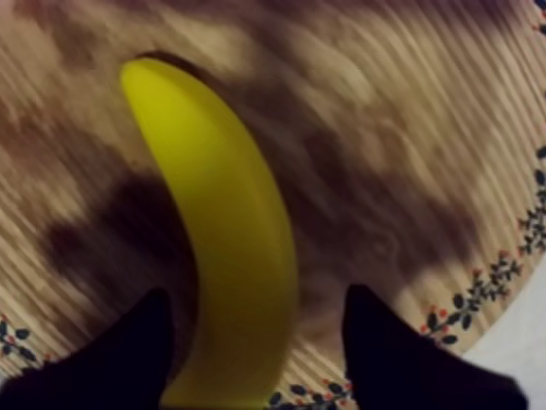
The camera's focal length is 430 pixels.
Operator: More than 7 centimetres between the camera and the spot at pixel (211, 117)?
a: No b: Yes
Robot: b
Operator: More than 6 centimetres between the camera and the round wooden board at (421, 131)?
a: No b: Yes
Robot: b
Operator: More than 4.8 centimetres between the camera and the banana at (211, 185)?
a: No b: Yes
Robot: b
Operator: More than 20 centimetres between the camera and the spot at pixel (404, 290)?
a: No b: Yes
Robot: a
